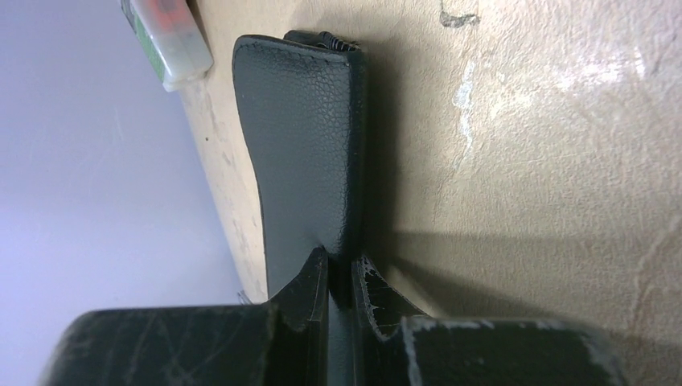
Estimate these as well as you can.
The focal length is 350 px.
<question>Find the depth of pixel <583, 314>. (in millimetres) Leave out the unit.</question>
<answer>81</answer>
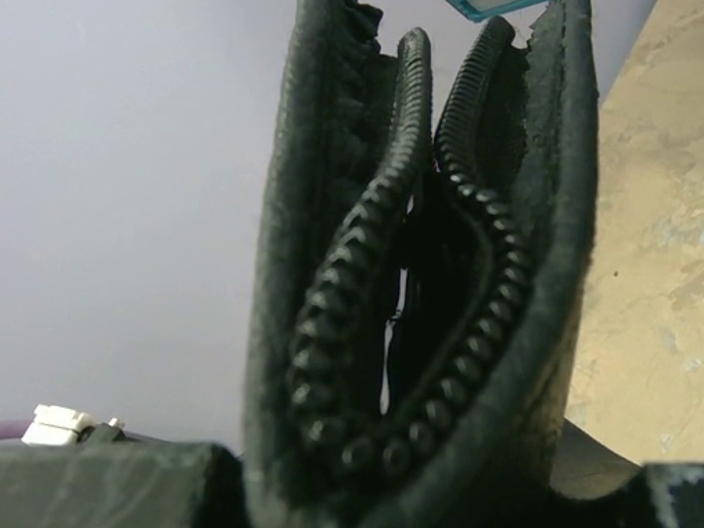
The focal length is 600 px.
<question>Find the depth of pixel <114, 101>. (in millimetres) Leave out the unit.</question>
<answer>662</answer>
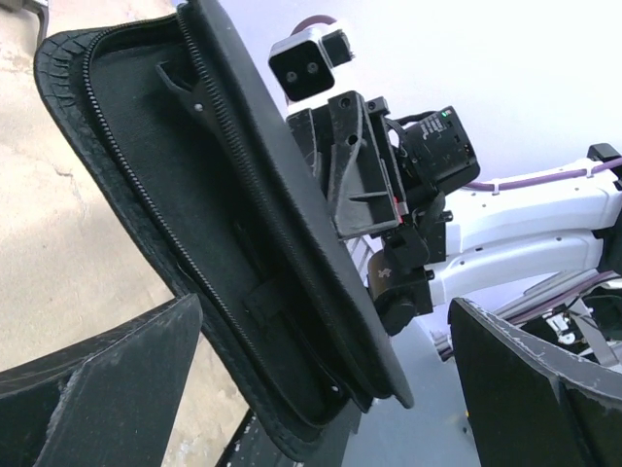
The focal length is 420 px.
<question>Find the depth of pixel <76, 264>. (in millimetres) Leave out the unit.</question>
<answer>326</answer>
